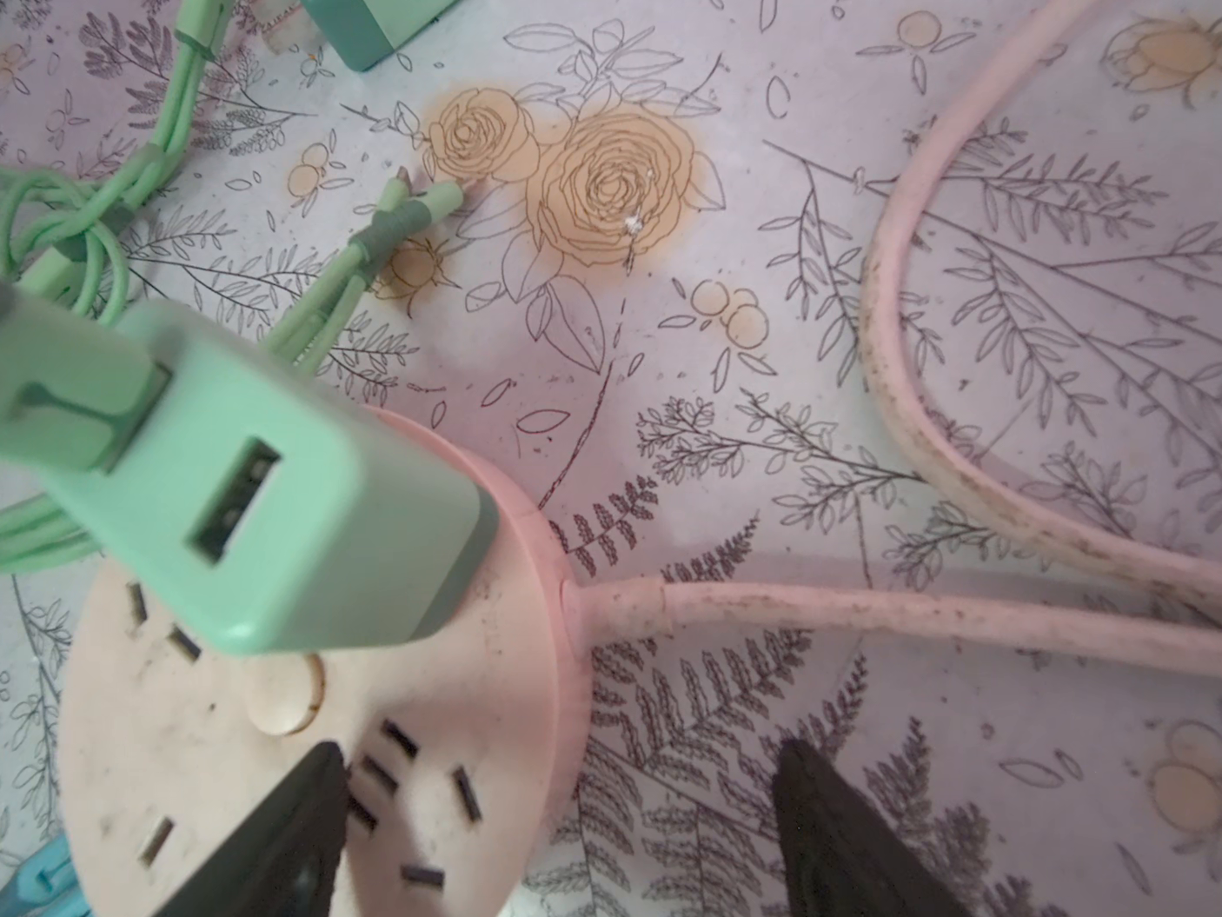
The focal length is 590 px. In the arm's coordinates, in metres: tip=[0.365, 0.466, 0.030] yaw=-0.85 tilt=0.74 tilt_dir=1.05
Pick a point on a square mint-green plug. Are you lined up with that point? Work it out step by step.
Square mint-green plug: at (304, 536)
Going straight down, the gripper lands at: (556, 776)
Gap right in the image ≈ -0.017 m
Gap up in the image ≈ 0.034 m
Image right, in the arm's axes = (cos(yaw), sin(yaw)) = (cos(-0.85), sin(-0.85)) = (0.660, -0.751)
Image up, in the arm's axes = (-sin(yaw), cos(yaw)) = (0.751, 0.660)
Move = gap right × image right + gap up × image up = -0.017 × (0.660, -0.751) + 0.034 × (0.751, 0.660) = (0.014, 0.035) m
Target = tip + move = (0.365, 0.466) + (0.014, 0.035) = (0.379, 0.501) m
Length of the move = √(0.014² + 0.035²) = 0.038 m
Lined up (within 0.02 m)? 0.038 ≥ 0.02, so no
